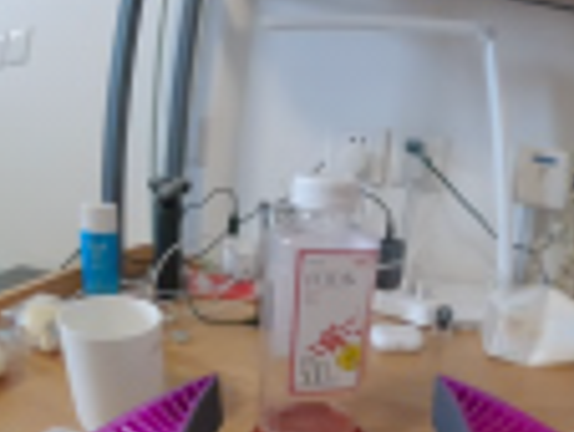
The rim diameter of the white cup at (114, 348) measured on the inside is 2.9 inches.
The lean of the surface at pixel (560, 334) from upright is 15 deg.
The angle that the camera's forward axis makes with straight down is 80 deg.
